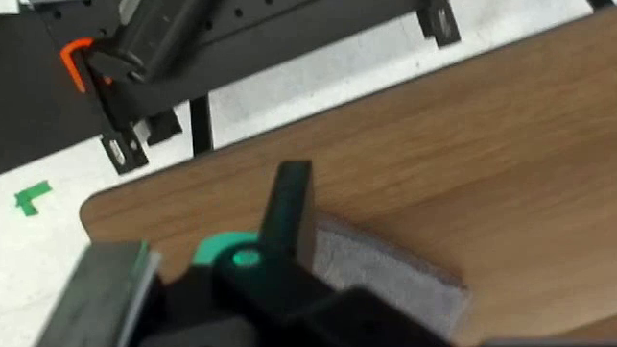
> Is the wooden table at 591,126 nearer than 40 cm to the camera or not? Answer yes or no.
No.
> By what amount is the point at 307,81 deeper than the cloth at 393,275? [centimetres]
70.2 cm.
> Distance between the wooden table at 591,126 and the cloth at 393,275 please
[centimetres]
21.7 cm.
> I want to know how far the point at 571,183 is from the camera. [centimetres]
60.5 cm.
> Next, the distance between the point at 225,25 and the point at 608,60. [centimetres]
31.6 cm.
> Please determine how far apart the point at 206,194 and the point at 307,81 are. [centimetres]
72.3 cm.
